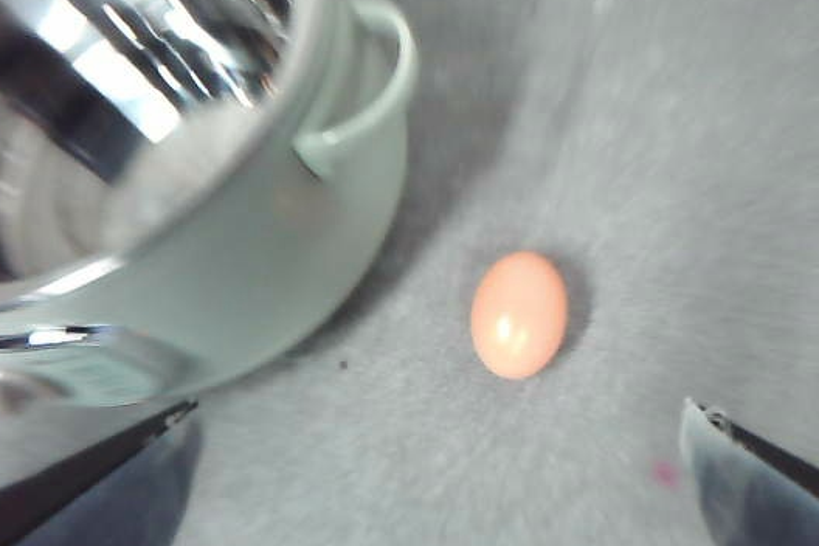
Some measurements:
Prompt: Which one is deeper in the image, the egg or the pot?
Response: The pot, by depth.

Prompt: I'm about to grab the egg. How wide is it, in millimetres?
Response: Around 44 mm, I'd say.

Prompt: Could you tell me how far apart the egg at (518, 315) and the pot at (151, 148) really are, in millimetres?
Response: Straight line: 242 mm.

